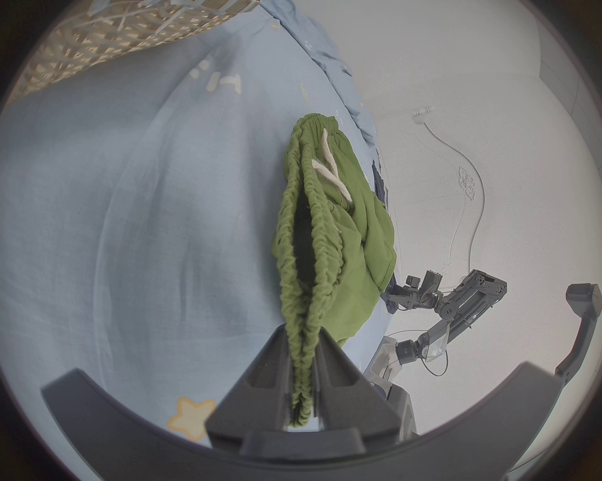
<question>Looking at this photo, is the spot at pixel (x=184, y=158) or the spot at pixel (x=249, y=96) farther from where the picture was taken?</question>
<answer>The spot at pixel (x=249, y=96) is the farther one.</answer>
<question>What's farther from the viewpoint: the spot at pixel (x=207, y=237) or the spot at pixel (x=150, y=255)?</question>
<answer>Probably the spot at pixel (x=207, y=237).</answer>
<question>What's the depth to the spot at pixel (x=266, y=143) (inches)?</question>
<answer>6 in from the camera.</answer>
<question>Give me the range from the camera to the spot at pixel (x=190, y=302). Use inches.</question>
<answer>3 in, roughly.</answer>
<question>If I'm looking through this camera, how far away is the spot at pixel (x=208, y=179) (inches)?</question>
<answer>Approximately 4 in.</answer>
